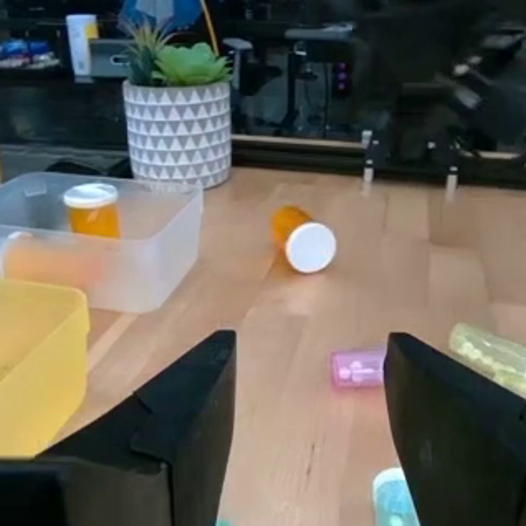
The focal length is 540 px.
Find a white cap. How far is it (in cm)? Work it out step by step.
Pixel: (313, 242)
Opposite edges: (310, 222), (310, 272)
Size in pixels = 272 − 222 = 50 px
True size ≈ 4.4 cm
Distance from the camera = focal length × true size ÷ size in pixels = 540 × 4.4 ÷ 50 = 47.5 cm
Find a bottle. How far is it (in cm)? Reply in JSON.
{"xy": [493, 354], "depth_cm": 35.8}
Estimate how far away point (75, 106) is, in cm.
315.9
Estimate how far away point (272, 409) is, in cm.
32.5
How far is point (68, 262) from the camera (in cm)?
40.5
